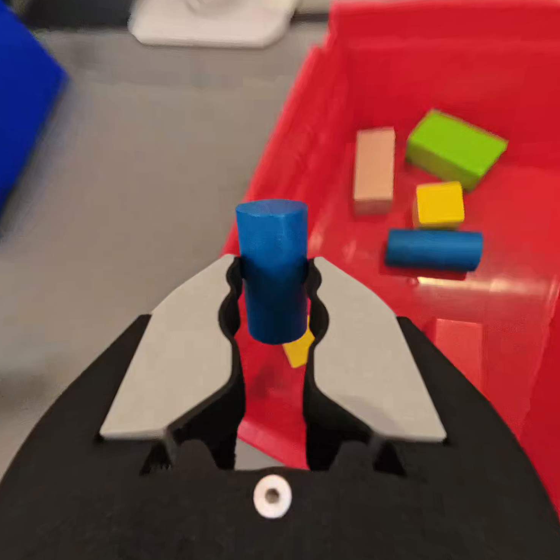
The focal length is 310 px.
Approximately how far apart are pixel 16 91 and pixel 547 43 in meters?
0.535

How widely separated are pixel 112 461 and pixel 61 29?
66.1 centimetres

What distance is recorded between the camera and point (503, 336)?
219 mm

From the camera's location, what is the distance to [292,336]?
0.452 ft

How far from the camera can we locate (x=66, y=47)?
45.6 centimetres

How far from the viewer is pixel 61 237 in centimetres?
36.5

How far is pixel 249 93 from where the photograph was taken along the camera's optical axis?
34.1 cm

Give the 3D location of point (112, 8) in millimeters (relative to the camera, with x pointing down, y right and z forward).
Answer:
(-393, -244, 450)

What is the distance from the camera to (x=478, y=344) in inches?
7.72

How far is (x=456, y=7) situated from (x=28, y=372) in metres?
0.482

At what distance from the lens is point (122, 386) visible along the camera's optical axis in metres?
0.070

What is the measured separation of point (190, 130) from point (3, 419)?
1.236ft

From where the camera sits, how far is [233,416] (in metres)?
0.073

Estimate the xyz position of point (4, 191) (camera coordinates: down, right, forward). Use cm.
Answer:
(-11.4, -36.3, 40.0)

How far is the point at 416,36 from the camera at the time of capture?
8.06 inches

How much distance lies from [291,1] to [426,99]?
0.229 m

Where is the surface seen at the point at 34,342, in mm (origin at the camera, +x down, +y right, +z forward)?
(71, -275, 338)
